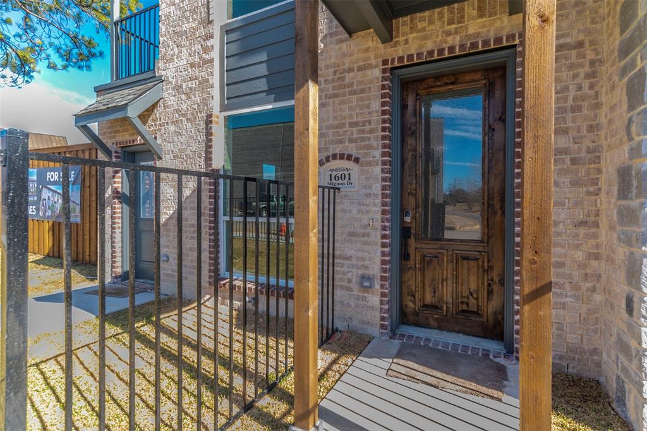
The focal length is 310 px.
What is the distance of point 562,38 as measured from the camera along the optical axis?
2.42 metres

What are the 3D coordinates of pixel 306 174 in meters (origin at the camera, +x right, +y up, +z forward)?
(-0.10, 0.24, 1.79)

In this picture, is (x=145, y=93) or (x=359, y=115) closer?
(x=359, y=115)

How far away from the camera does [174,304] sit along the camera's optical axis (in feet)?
13.5

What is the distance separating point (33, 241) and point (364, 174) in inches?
346

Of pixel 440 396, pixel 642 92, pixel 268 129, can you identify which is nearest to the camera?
pixel 642 92

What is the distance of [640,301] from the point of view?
175 cm

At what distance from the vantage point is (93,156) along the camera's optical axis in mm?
5953

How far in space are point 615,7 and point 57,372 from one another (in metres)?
4.95

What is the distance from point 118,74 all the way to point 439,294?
239 inches

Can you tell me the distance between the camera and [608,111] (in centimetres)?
222

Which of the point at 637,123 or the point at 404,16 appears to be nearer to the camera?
the point at 637,123

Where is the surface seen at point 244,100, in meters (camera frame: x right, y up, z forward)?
(-1.01, 1.48, 4.02)

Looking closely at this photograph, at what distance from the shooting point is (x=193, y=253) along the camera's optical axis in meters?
4.37

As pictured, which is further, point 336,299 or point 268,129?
point 268,129

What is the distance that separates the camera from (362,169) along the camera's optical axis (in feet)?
10.3

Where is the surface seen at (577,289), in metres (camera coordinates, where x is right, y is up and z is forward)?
(1.96, -0.57, 2.40)

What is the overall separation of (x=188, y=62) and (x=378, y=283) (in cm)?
395

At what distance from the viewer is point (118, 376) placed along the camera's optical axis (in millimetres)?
2459

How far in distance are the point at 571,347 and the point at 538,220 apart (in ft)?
5.96

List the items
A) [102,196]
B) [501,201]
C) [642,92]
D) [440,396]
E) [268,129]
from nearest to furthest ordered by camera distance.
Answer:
[102,196], [642,92], [440,396], [501,201], [268,129]

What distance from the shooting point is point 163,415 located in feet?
6.60

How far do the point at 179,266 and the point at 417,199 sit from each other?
230cm
